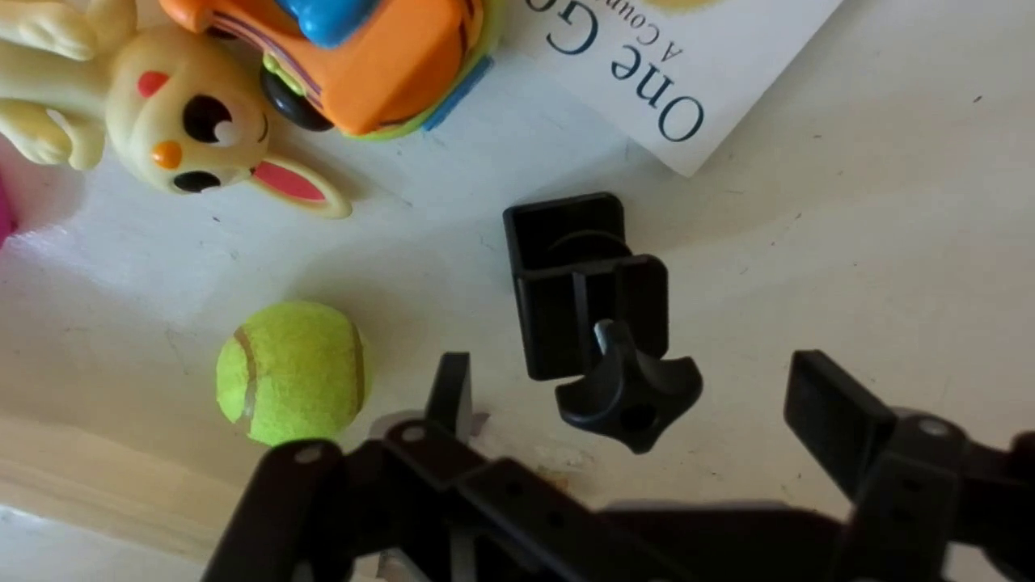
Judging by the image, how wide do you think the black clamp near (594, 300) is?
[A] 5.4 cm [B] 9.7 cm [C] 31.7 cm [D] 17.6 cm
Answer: A
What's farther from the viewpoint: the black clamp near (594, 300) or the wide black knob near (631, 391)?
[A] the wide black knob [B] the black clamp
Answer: B
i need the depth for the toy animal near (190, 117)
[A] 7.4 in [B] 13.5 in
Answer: A
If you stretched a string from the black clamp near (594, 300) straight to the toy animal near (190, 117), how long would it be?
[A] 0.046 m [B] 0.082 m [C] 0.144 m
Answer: C
